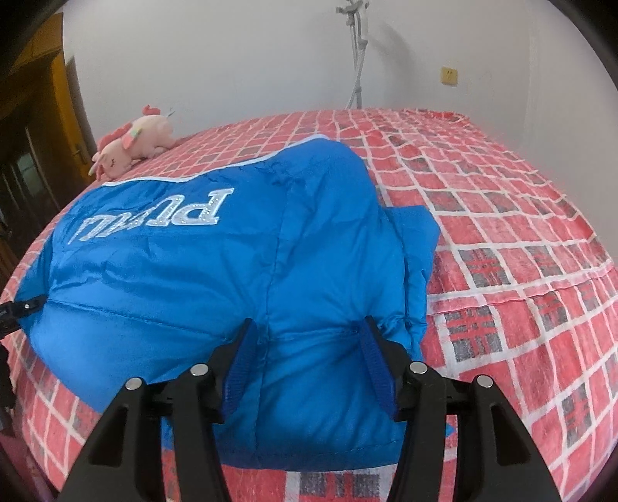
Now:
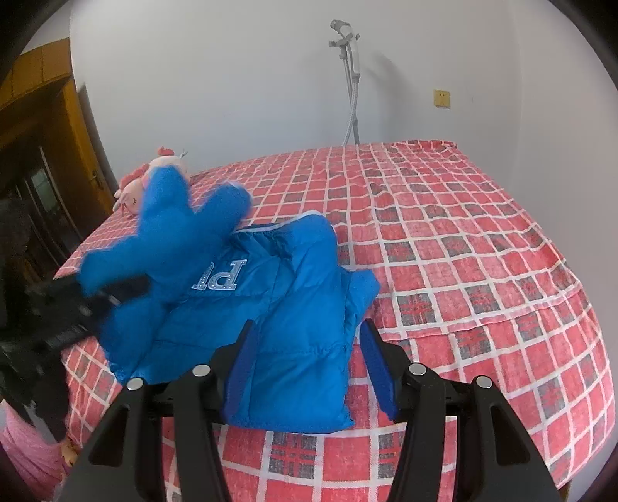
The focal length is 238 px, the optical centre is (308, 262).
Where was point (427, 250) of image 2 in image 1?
[474, 203]
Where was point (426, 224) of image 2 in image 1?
[463, 178]
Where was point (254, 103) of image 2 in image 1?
[250, 69]
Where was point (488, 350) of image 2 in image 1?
[565, 319]
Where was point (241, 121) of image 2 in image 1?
[235, 87]
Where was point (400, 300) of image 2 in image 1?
[463, 255]
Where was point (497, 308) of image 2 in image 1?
[560, 272]
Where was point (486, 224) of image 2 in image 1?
[522, 187]
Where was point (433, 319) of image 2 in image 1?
[507, 281]
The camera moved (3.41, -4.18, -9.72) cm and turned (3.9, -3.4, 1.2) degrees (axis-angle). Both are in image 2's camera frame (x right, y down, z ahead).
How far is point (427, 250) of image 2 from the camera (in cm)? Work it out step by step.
Same point in image 1: (474, 203)
Lens distortion: too large to triangulate
Depth ~ 30.9 cm
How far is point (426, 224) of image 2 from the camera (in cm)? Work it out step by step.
Same point in image 1: (463, 178)
Lens distortion: too large to triangulate
Depth ~ 35.4 cm
